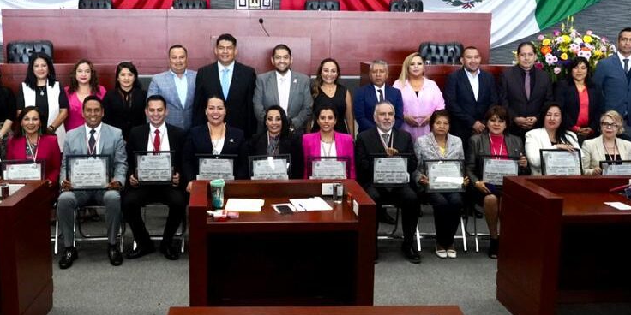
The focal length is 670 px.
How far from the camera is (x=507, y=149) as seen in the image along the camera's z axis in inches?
215

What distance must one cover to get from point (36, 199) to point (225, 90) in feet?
8.05

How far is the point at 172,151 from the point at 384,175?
5.41ft

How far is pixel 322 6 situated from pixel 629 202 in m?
5.24

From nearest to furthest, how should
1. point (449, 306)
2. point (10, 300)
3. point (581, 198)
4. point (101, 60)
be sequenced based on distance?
point (449, 306) → point (10, 300) → point (581, 198) → point (101, 60)

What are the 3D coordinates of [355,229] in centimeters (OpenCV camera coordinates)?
(20, 38, 352)

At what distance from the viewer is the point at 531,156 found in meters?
5.55

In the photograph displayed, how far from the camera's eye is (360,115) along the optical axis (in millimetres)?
6081

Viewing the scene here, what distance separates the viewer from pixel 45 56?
5.93 m

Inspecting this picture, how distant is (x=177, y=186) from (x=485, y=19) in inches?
179

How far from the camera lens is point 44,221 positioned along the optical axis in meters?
3.88

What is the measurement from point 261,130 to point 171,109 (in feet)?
2.93

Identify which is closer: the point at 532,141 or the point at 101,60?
the point at 532,141

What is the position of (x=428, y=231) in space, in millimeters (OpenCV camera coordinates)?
(968, 641, 5890)

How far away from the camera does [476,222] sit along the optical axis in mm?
5753

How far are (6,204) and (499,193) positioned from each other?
3582 millimetres

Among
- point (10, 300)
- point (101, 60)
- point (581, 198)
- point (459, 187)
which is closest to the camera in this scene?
point (10, 300)

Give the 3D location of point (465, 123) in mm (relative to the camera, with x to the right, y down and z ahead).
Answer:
(1357, -311, 6217)

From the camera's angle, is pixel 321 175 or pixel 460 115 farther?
pixel 460 115

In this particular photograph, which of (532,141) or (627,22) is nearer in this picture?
(532,141)

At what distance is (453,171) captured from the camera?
5194 mm

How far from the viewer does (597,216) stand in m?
3.80

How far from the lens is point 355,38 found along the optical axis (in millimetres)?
7800
